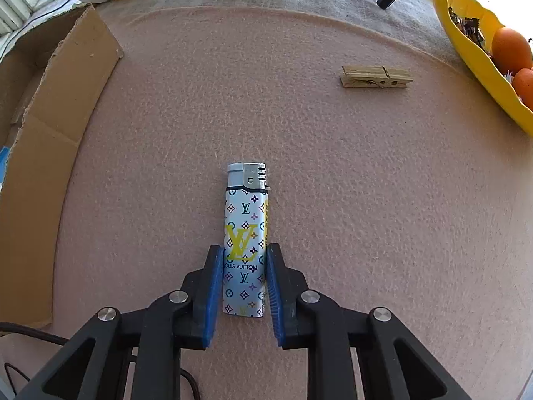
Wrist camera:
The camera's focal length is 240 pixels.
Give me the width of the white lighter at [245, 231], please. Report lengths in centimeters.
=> 2.2
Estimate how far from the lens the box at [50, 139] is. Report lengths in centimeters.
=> 11.8
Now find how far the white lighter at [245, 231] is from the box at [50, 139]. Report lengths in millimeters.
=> 141
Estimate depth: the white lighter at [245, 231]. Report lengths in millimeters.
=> 117
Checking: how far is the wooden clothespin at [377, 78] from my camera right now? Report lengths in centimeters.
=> 13.3
